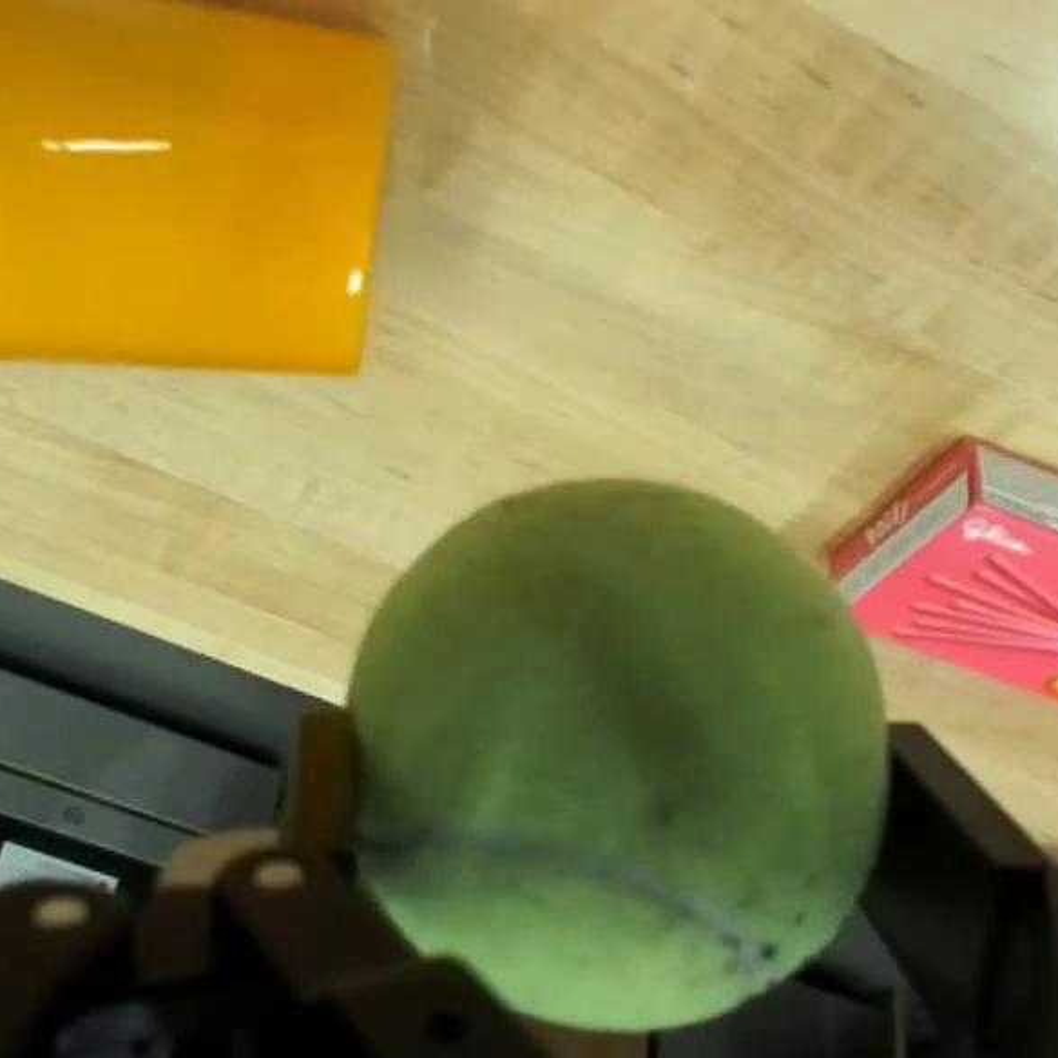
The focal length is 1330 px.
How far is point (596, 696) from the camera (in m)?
0.145
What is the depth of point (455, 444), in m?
0.372
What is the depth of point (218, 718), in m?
2.523
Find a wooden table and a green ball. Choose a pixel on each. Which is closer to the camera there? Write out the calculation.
Wooden table: at (627, 346), depth: about 33.1 cm
Green ball: at (622, 725), depth: about 14.4 cm
Comparison: 14.4 < 33.1
Closer to the camera: green ball
